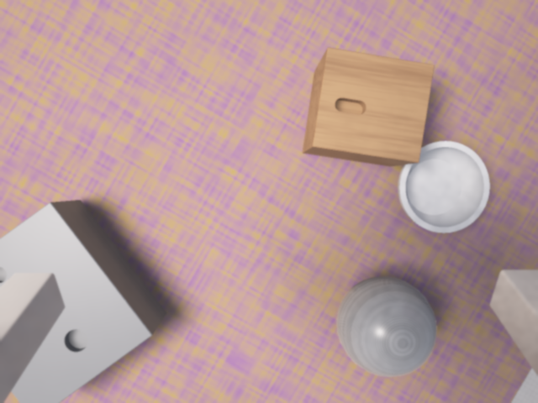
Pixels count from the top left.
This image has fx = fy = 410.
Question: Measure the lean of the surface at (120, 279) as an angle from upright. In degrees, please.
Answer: 0°

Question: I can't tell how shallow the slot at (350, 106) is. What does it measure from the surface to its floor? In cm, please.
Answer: 0.8 centimetres

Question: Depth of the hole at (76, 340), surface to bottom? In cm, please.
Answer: 0.6 centimetres

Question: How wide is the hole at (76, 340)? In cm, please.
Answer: 1.5 centimetres

